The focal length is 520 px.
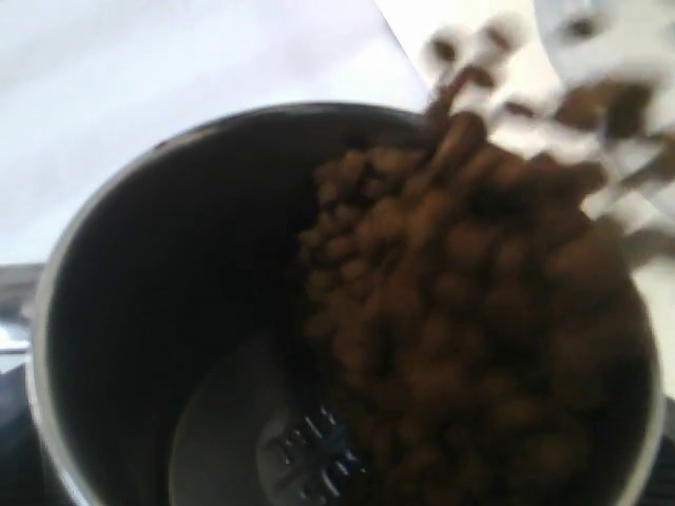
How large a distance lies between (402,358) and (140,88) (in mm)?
517

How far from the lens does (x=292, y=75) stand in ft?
1.80

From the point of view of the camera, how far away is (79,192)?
50.1 cm

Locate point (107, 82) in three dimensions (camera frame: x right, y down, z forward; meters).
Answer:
(-0.230, -0.148, 0.528)

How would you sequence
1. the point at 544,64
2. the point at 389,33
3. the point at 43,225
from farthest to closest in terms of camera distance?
1. the point at 389,33
2. the point at 43,225
3. the point at 544,64

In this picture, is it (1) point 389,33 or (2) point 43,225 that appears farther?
(1) point 389,33

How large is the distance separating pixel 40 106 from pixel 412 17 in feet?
1.26

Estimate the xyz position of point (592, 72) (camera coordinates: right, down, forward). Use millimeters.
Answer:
(176, -108, 358)

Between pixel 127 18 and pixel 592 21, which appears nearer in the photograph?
pixel 592 21

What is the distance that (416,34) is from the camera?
0.55 m

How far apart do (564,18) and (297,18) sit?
29.8 cm

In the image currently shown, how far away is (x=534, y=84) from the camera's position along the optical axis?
422mm

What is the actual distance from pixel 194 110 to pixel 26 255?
0.684 feet

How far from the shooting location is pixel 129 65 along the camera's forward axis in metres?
0.53

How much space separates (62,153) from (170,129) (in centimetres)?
10.3

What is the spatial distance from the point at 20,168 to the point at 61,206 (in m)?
0.06

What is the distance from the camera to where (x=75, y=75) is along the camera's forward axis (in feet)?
1.73

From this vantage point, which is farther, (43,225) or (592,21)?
(43,225)

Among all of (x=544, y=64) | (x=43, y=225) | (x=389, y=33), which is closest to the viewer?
(x=544, y=64)

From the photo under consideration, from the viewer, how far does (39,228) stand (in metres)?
0.49

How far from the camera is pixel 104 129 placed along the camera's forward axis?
0.52m

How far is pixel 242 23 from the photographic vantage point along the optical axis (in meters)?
0.56

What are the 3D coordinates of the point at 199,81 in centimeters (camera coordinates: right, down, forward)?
(-13.9, -15.3, 53.8)
